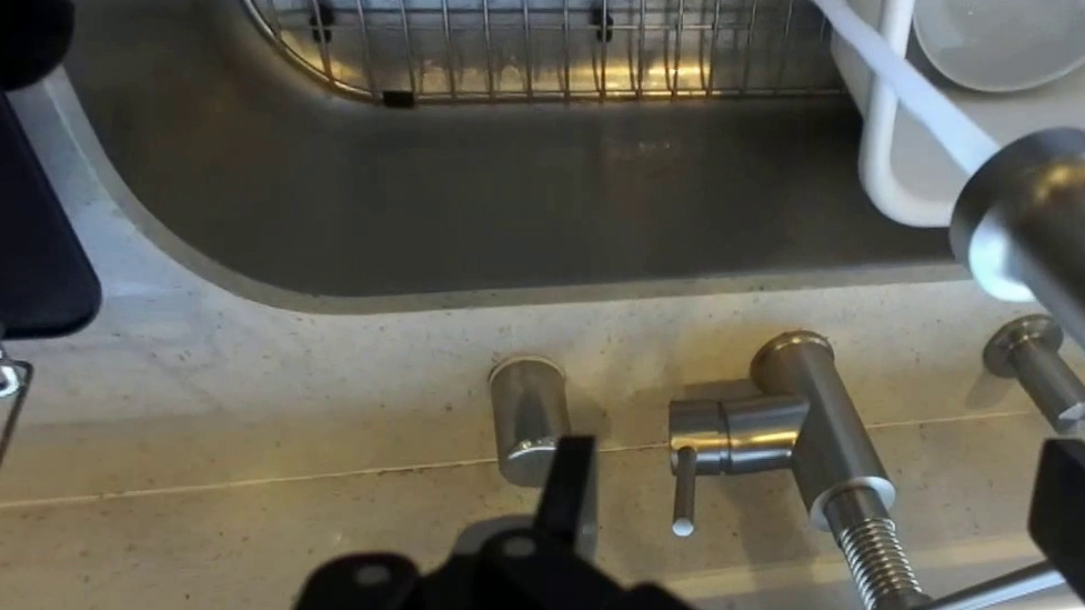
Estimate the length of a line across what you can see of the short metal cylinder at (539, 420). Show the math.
True size ~ 4.1 cm
Edge pixels: (494, 425), (568, 417)
Size in pixels = sqrt((568 - 494)**2 + (425 - 417)**2) = 74 px
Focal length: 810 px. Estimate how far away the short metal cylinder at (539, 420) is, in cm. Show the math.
Distance = focal length * true size / size in pixels = 810 * 4.1 / 74 = 44.9 cm
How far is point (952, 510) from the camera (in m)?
0.53
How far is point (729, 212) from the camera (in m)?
0.53
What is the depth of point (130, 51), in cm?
41.9
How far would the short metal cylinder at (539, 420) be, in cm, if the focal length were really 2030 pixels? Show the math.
Distance = focal length * true size / size in pixels = 2030 * 4.1 / 74 = 112.5 cm
